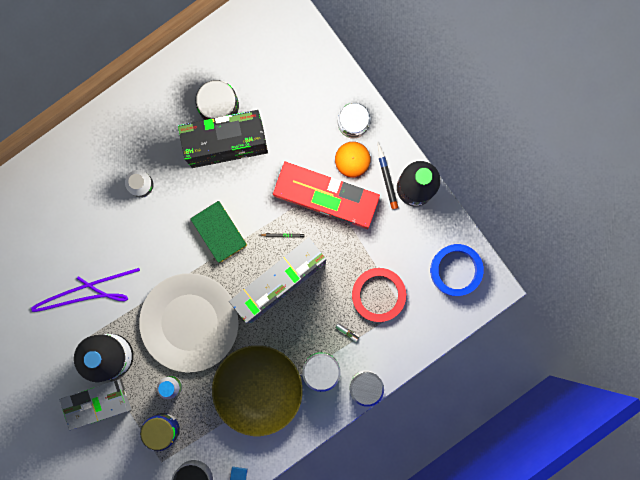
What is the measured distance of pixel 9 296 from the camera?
3.64 m

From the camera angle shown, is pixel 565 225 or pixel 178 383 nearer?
pixel 178 383

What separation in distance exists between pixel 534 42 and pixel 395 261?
1088mm

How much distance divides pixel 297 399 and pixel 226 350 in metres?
0.17

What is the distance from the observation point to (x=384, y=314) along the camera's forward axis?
3616 mm

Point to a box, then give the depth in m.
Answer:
(95, 404), 3.556 m

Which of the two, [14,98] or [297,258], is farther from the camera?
[14,98]

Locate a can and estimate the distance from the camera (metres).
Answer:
(366,388), 3.513 metres

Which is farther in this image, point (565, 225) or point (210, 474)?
point (565, 225)

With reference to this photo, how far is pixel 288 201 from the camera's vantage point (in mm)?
3642

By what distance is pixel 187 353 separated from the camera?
363.1cm

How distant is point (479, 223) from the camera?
4498mm

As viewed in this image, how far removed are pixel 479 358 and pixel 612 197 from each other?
514 millimetres

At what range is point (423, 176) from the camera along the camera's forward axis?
3350 mm

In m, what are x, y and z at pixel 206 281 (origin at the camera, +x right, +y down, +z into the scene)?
(-0.225, 0.082, 3.625)

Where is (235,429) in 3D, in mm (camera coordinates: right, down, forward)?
(-165, 371, 3585)

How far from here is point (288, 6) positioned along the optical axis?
12.029 ft

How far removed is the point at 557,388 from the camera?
13.576ft

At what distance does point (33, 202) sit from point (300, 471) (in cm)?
116.7
